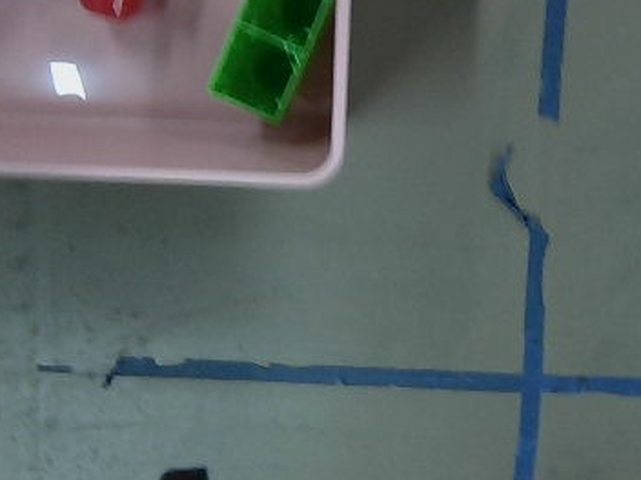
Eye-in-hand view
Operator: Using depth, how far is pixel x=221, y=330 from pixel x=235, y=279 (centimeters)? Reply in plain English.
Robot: Somewhere around 2.8 cm.
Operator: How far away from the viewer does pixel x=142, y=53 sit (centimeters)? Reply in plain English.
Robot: About 40.4 cm from the camera.
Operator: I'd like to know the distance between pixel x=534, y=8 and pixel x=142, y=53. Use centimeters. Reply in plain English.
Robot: Just about 18.5 cm.
